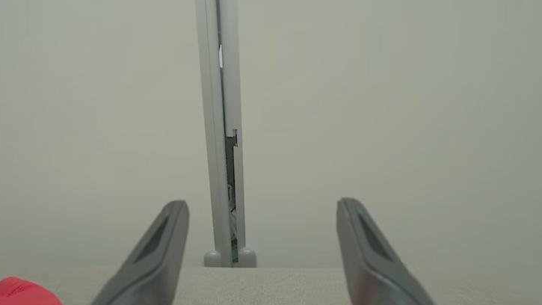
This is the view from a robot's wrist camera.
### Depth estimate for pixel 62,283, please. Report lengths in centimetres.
~43.7 centimetres.

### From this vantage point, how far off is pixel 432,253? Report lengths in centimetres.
~76.7 centimetres.

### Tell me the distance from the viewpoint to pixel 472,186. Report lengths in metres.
~0.733 metres.

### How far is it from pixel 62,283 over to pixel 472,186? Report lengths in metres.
~0.725 metres.

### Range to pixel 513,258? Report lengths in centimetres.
~76.1 centimetres.

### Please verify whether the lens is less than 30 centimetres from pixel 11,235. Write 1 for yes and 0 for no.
0

